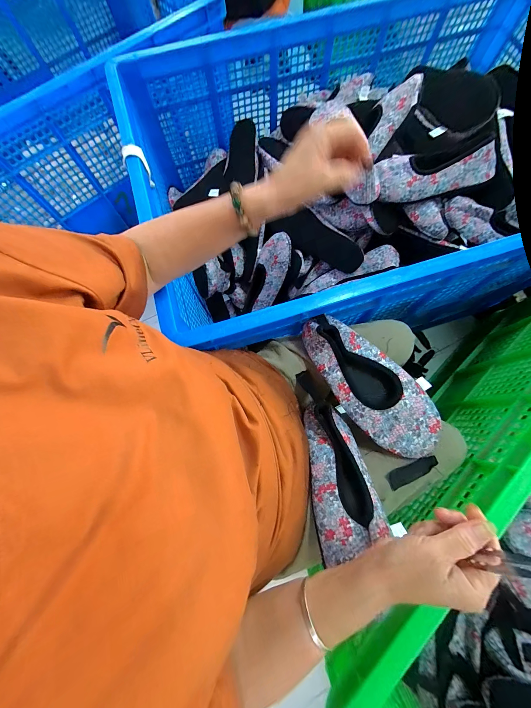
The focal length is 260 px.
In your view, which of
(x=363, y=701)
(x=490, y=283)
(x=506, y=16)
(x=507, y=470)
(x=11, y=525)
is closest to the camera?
(x=11, y=525)

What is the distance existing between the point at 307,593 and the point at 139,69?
3.184ft

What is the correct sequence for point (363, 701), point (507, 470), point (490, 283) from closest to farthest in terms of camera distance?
point (363, 701)
point (507, 470)
point (490, 283)

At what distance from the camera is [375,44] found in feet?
2.150

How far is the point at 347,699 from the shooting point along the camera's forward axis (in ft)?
0.903

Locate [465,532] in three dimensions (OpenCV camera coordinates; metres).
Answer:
(0.176, 0.157, 0.230)

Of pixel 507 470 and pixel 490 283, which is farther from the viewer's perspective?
pixel 490 283

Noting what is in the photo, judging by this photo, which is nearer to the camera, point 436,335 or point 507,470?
point 507,470

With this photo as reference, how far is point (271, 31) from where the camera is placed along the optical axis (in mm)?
575

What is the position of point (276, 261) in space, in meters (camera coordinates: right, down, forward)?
(0.027, -0.230, 0.653)

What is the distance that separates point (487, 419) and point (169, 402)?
0.564m

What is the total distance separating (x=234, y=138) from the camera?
0.725 metres

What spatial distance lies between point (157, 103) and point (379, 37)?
1.884 ft

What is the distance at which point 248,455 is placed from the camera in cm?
26.4

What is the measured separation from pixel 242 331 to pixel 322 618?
32.9 cm

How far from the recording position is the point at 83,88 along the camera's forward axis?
573 mm

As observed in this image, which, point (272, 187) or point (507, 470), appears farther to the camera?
point (507, 470)

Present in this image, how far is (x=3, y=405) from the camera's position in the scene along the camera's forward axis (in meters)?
0.139

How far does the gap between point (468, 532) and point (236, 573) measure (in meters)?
0.203

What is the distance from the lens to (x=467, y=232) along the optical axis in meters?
0.585

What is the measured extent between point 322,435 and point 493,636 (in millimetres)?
496

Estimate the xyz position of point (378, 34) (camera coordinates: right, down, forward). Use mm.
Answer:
(277, -784, 641)

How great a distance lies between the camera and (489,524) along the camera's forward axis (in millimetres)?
226
